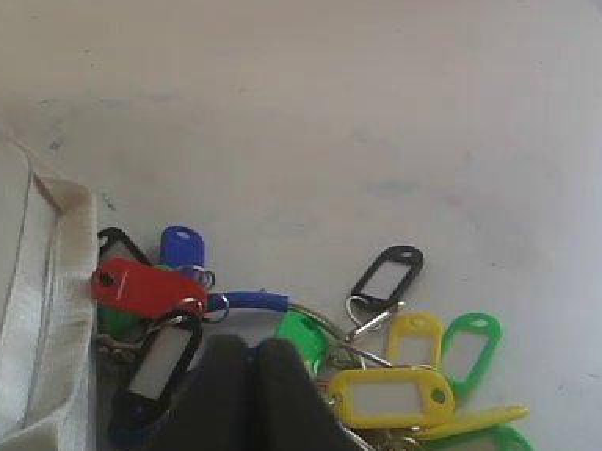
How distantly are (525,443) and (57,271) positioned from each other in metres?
0.19

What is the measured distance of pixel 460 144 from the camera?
447mm

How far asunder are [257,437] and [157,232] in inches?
11.64

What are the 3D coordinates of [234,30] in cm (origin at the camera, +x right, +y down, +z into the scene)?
(-4.9, -14.3, 56.0)

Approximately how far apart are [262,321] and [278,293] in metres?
0.02

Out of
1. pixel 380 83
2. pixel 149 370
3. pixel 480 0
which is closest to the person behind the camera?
pixel 149 370

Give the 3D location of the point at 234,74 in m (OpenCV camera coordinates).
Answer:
(-0.044, -0.101, 0.510)

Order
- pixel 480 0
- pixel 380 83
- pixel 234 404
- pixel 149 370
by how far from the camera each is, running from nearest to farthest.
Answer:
pixel 234 404 < pixel 149 370 < pixel 380 83 < pixel 480 0

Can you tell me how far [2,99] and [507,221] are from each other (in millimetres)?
314

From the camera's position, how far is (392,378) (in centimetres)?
30.1

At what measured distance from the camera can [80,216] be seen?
0.34 metres

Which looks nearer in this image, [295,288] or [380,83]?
[295,288]

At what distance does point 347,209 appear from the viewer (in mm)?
400

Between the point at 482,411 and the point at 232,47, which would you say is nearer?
the point at 482,411

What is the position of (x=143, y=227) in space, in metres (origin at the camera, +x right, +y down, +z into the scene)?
(-0.079, 0.001, 0.384)

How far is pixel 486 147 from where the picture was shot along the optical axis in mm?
445

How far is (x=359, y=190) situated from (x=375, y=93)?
10.5 centimetres

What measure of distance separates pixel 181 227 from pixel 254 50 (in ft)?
0.68

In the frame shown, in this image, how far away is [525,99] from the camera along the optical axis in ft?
1.60

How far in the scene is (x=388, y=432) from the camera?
0.29 m

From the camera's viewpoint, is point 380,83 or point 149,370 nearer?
point 149,370

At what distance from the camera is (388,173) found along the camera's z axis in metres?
0.42

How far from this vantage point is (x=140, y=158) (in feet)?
1.42
